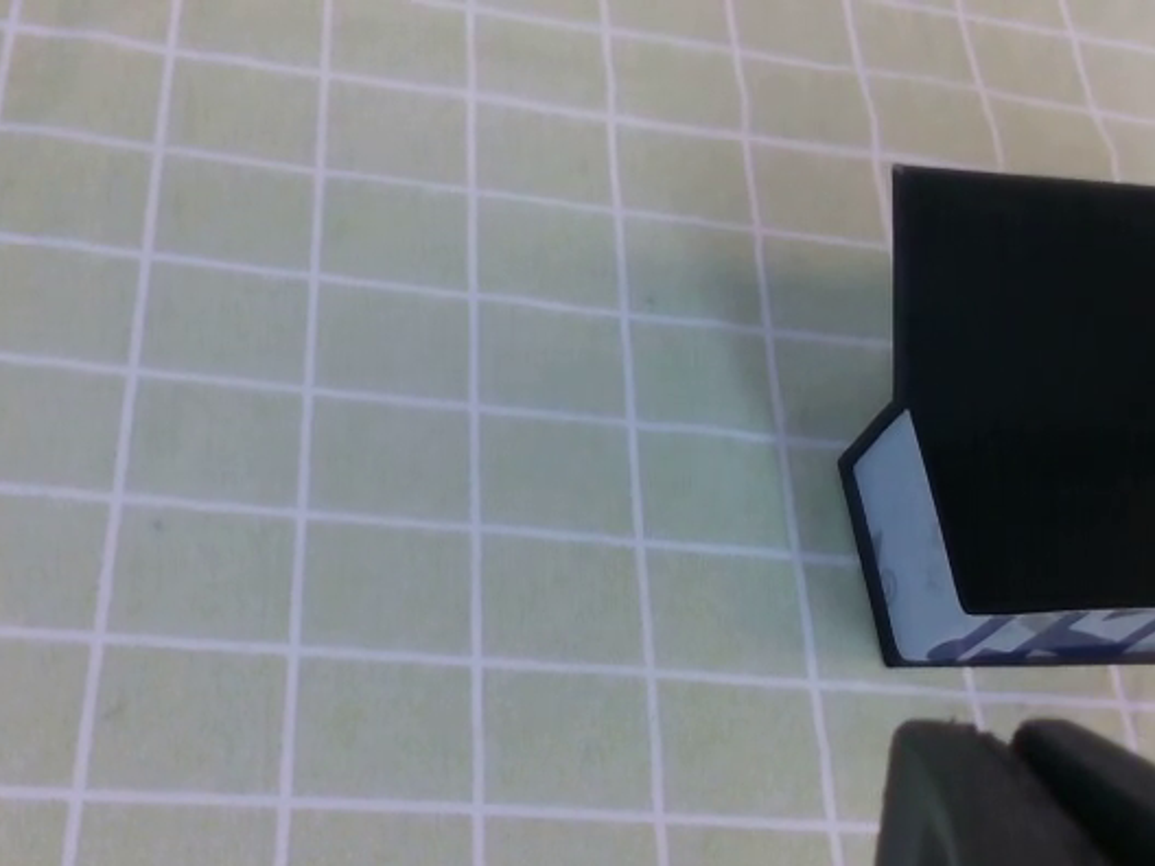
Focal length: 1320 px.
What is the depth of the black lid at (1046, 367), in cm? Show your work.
Actual span ≈ 12.4 cm
Edges: (1046, 180), (1046, 609)
Span in the image = 609 - 180 = 429 px
Distance = focal length · actual span / span in the image = 1320 · 12.4 / 429 = 38.2 cm
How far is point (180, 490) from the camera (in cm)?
35.0
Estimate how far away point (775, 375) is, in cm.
41.0
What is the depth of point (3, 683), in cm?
31.8
